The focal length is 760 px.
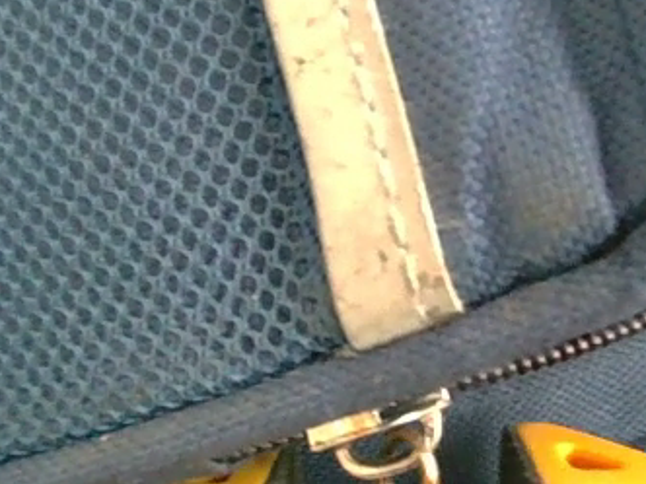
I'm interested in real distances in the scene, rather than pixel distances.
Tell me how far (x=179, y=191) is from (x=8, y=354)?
2.2cm

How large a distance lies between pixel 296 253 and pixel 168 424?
0.061 feet

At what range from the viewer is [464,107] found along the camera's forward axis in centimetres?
6.2

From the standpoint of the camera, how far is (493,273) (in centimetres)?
6.4

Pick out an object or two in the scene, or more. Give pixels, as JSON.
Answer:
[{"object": "mostly shut zipper", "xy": [629, 325]}]

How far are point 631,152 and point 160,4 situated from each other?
0.043m

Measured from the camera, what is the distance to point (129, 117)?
6.8cm

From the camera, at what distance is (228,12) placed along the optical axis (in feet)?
0.215

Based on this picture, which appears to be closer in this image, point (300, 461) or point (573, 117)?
point (573, 117)

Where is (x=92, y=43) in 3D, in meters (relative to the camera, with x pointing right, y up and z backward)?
(-0.021, 0.018, -0.069)

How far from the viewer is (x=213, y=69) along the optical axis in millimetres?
66

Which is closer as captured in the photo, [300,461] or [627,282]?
[627,282]

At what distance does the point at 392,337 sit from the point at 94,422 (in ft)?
0.091

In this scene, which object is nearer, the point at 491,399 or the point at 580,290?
the point at 580,290

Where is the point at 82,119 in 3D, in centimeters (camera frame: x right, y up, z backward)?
(-2.2, 1.1, -7.0)

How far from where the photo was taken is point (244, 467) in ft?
0.269

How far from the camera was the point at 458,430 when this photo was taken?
8.5cm

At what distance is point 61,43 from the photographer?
0.071 metres
